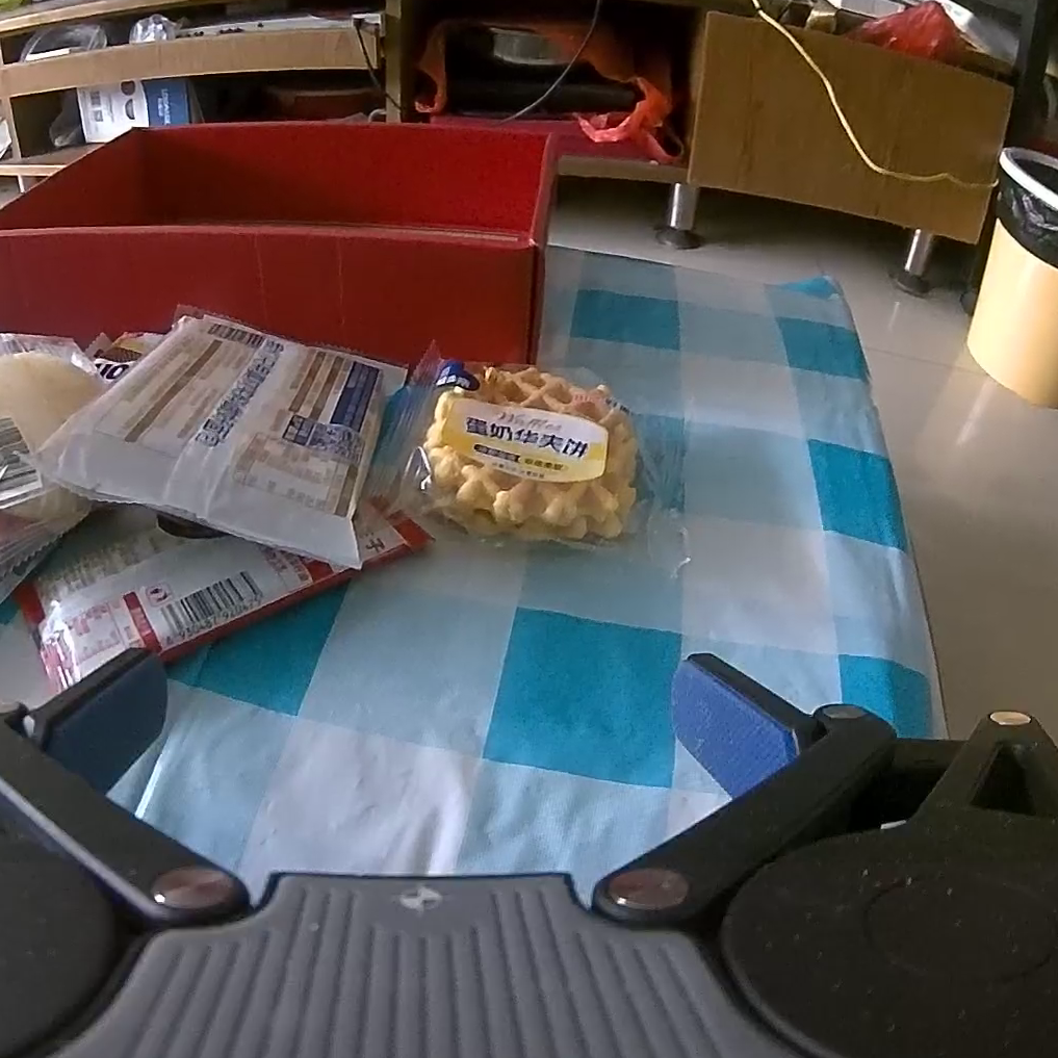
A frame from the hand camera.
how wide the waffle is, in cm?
7.5
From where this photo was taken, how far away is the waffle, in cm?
26.4
